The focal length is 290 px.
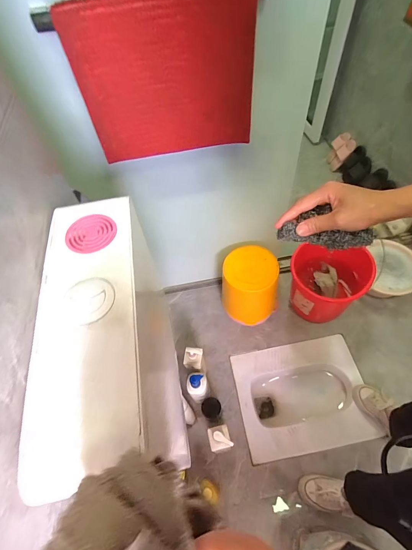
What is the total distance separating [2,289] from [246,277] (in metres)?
0.928

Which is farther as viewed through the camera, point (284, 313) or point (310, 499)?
point (284, 313)

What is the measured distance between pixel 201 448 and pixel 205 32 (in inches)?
50.74

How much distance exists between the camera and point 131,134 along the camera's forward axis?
0.761m

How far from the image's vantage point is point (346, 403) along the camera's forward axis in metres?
1.131

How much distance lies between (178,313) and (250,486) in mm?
770

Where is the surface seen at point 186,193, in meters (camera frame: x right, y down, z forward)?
(-0.072, -0.300, 1.083)

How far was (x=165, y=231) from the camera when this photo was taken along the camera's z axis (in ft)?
4.012

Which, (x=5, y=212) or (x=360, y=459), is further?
(x=360, y=459)

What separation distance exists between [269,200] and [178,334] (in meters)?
0.726

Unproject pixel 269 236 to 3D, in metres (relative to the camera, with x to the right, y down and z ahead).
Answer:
(0.303, -0.177, 1.354)

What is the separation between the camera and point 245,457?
106.8 centimetres

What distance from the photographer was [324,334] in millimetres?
1338

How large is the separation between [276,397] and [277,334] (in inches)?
11.74

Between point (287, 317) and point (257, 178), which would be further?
point (287, 317)

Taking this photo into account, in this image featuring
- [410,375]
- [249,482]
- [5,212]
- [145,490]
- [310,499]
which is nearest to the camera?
[145,490]

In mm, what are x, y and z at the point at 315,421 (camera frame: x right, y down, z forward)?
(451, 602, 1139)

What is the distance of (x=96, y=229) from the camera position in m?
0.397

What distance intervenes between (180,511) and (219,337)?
123.5 cm

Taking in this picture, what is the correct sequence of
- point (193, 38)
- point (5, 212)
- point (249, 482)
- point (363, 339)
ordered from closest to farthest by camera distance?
point (5, 212), point (193, 38), point (249, 482), point (363, 339)

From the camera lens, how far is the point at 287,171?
1.077 m

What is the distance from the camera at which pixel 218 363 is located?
1.291m

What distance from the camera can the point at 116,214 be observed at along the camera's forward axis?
0.408m
